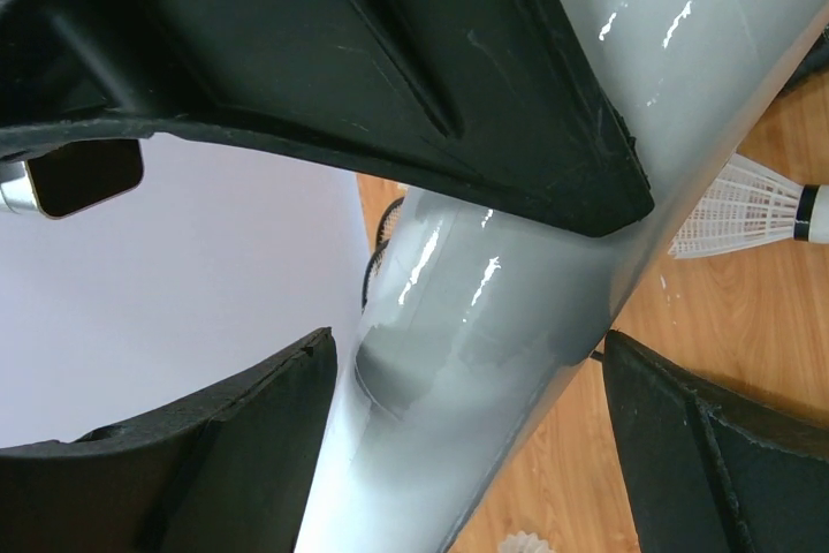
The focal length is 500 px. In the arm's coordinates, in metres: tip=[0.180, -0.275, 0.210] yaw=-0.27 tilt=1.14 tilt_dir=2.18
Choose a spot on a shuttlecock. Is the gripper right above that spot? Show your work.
Shuttlecock: at (758, 210)
Going straight down, the gripper lands at: (805, 267)
Offset right in the image: about -0.010 m
Offset up in the image: about 0.029 m
Image right, in the arm's axes = (cos(yaw), sin(yaw)) = (cos(-0.27), sin(-0.27)) = (0.964, -0.267)
Image up, in the arm's axes = (-sin(yaw), cos(yaw)) = (0.267, 0.964)
Move = offset right * image right + offset up * image up = -0.010 * (0.964, -0.267) + 0.029 * (0.267, 0.964) = (-0.002, 0.031) m
Target = tip + move = (0.180, -0.275) + (-0.002, 0.031) = (0.178, -0.244) m
Length of the move = sqrt((-0.002)^2 + 0.031^2) = 0.031 m
Lined up (within 0.02 m)? 0.031 >= 0.02, so no
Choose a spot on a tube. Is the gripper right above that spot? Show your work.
Tube: at (500, 294)
Going straight down, the gripper lands at: (805, 267)
Offset right in the image: about 0.036 m (as if seen from straight overhead; perspective puts the point's pixel left of the landing spot)
Offset up in the image: about 0.026 m (as if seen from straight overhead; perspective puts the point's pixel below the landing spot)
Image right, in the arm's axes = (cos(yaw), sin(yaw)) = (cos(-0.27), sin(-0.27)) = (0.964, -0.267)
Image up, in the arm's axes = (-sin(yaw), cos(yaw)) = (0.267, 0.964)
Move = offset right * image right + offset up * image up = 0.036 * (0.964, -0.267) + 0.026 * (0.267, 0.964) = (0.042, 0.015) m
Target = tip + move = (0.180, -0.275) + (0.042, 0.015) = (0.222, -0.260) m
Length of the move = sqrt(0.042^2 + 0.015^2) = 0.045 m
Lined up (within 0.02 m)? 0.045 >= 0.02, so no
